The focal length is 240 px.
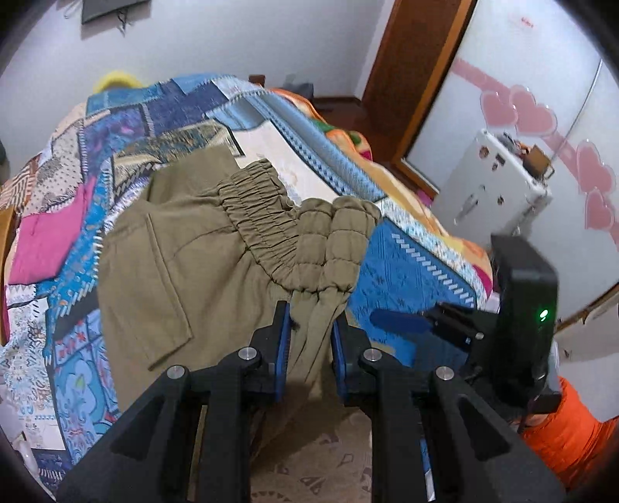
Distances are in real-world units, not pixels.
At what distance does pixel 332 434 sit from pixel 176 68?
1.687m

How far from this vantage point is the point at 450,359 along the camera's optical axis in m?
0.196

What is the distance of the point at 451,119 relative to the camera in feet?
3.261

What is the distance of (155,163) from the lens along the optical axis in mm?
281

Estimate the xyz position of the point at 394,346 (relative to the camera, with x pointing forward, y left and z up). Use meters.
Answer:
(0.201, -0.079, -0.091)

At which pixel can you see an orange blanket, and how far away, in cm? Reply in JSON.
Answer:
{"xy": [344, 137], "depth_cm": 47.0}

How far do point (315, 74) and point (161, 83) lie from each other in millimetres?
1558

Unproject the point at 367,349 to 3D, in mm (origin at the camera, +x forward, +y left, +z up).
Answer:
(81, -21, -36)

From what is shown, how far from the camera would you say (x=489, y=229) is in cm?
73.7

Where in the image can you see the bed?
(58, 201)

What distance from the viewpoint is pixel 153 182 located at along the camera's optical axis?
231 mm

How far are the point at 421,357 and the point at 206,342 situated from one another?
0.628ft

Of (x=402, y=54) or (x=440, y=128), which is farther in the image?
(x=402, y=54)

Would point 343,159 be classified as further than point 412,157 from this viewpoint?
No

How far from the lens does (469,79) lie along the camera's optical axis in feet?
2.577

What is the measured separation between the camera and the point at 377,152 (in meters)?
1.592

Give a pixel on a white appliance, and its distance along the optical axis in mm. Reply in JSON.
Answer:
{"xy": [491, 186], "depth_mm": 690}

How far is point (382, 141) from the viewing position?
171.8cm

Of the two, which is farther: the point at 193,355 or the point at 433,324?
the point at 433,324

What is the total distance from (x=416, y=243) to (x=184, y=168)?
0.338m
